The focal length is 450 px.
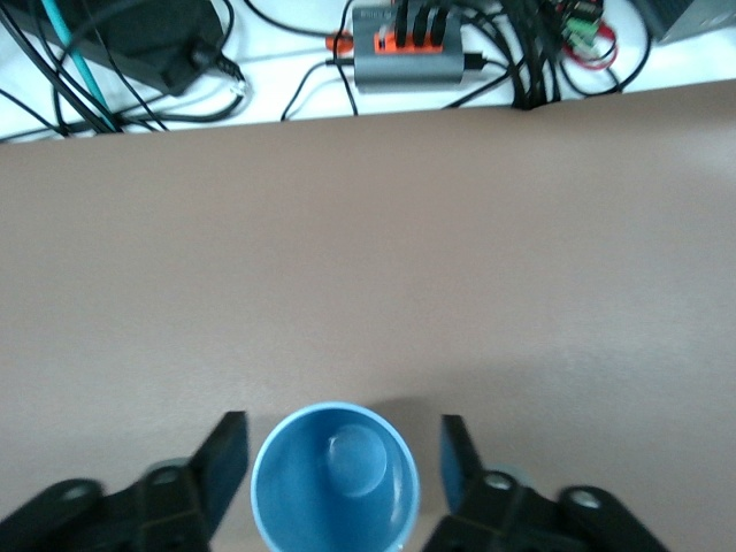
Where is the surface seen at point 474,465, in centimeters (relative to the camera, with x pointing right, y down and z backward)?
(2.9, 5.1, -12.3)

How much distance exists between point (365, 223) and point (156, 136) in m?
0.19

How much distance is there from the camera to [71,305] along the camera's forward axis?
33.2 cm

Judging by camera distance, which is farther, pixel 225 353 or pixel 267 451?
pixel 225 353

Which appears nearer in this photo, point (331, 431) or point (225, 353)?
point (331, 431)

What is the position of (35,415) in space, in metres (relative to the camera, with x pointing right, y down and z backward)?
(-0.237, 0.095, -0.311)

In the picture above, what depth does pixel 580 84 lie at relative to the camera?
39.6 cm

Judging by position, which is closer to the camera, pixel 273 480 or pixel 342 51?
pixel 273 480

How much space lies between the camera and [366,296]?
0.34 meters

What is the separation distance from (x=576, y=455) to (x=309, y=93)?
1.187 ft

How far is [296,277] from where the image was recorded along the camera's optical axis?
1.121 feet

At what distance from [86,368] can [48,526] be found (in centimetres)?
26.7

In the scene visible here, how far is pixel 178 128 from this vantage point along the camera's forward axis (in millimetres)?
393

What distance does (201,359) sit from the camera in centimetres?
32.4

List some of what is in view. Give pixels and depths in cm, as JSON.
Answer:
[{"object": "cup", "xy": [336, 478], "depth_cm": 29.9}]

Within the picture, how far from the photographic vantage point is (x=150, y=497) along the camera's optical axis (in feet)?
0.34

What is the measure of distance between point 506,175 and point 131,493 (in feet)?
1.11

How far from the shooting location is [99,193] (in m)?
0.36
